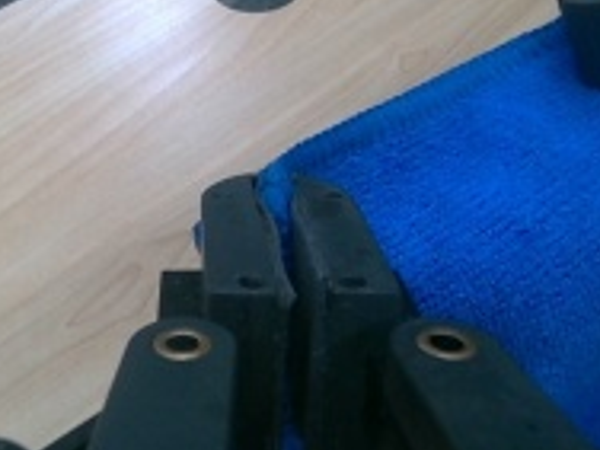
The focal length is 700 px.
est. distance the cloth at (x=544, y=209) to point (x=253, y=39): 25 cm
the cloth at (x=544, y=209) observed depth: 12 cm
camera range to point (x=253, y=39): 35 cm
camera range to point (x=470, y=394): 6 cm
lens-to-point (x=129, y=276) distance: 27 cm
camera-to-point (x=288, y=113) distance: 32 cm
